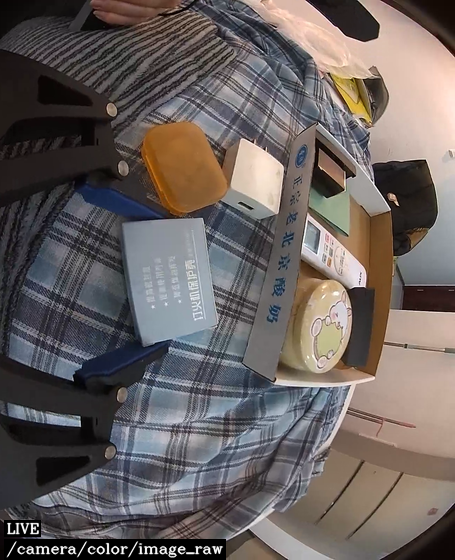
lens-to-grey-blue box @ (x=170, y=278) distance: 4.3 inches
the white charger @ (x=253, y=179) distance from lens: 5.3 inches
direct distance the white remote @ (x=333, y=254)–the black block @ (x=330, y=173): 3.1 inches
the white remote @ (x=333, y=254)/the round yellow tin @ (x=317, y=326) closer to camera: the round yellow tin
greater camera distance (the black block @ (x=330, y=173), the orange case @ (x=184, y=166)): the black block
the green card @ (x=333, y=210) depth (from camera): 8.1 inches
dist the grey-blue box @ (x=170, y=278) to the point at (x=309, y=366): 4.1 inches
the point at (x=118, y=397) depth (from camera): 2.7 inches
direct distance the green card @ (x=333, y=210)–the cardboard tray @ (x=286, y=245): 4.1 inches
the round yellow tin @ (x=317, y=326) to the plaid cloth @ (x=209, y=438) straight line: 4.6 inches
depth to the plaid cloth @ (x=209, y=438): 5.3 inches
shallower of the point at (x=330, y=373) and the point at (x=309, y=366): the point at (x=309, y=366)
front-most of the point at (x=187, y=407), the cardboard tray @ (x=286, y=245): the point at (x=187, y=407)
